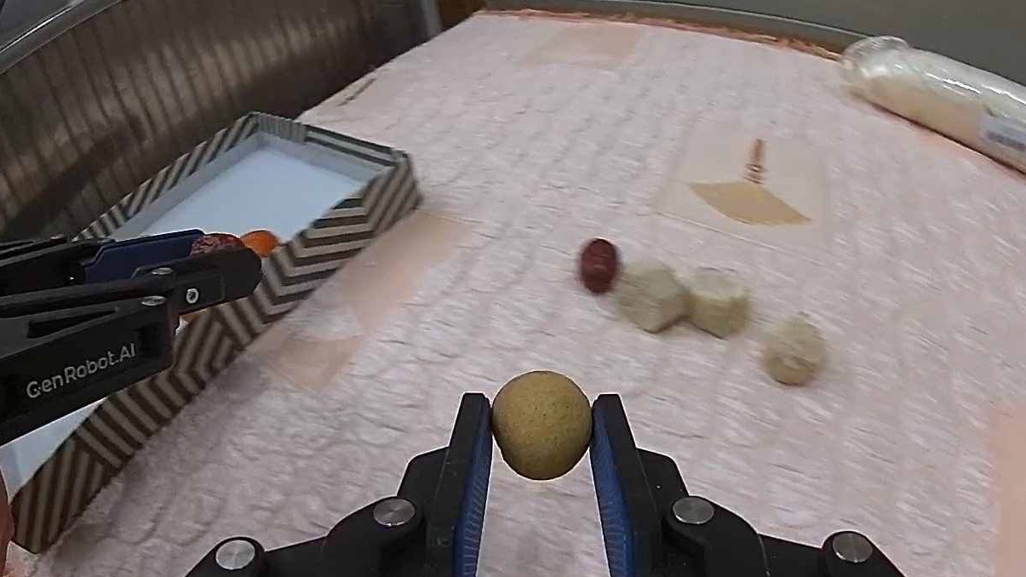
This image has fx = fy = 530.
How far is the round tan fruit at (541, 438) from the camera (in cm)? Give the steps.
True span ≈ 2.4 cm
Edge pixels: (541, 371), (541, 480)
Apparent span = 480 - 371 = 109 px
Distance = focal length · true span / apparent span = 530 · 2.4 / 109 = 11.7 cm
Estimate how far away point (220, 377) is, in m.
0.235
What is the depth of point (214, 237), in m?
0.181
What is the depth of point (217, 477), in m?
0.192
